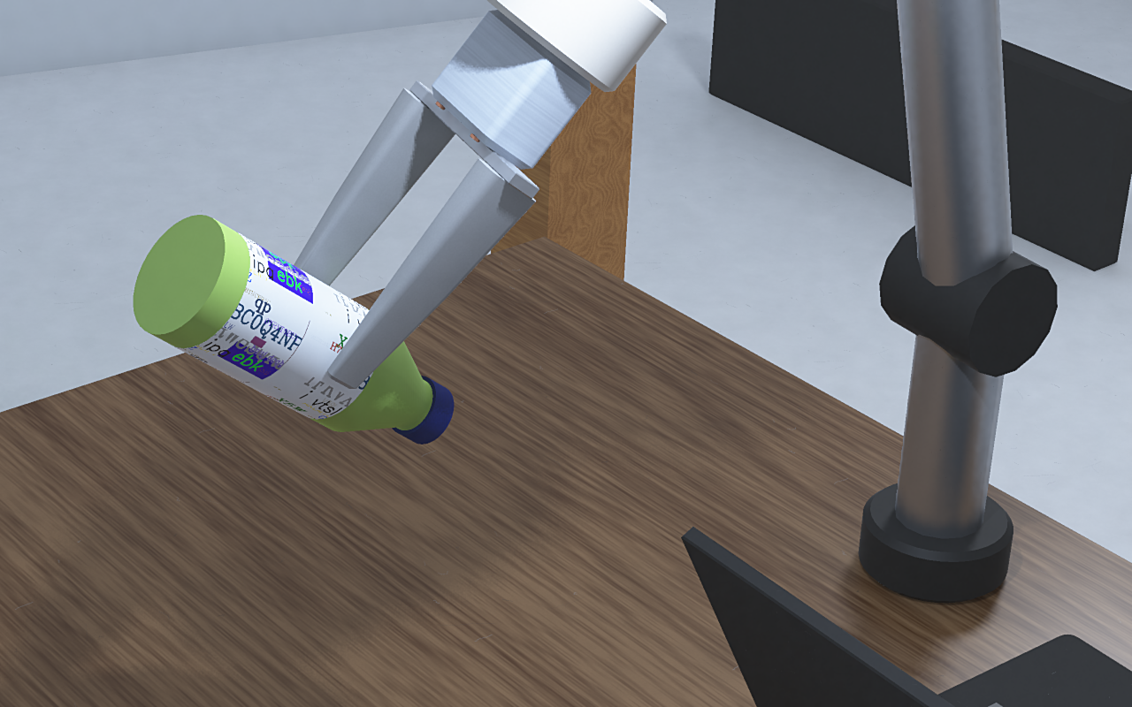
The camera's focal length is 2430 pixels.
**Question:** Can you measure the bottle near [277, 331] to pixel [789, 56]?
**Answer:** 10.5 feet

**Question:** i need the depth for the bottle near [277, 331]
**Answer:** 3.4 feet

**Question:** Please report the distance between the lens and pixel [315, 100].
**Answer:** 14.0 feet

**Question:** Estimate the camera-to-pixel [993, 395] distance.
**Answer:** 4.5 feet

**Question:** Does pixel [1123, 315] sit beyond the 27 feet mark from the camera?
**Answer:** Nope

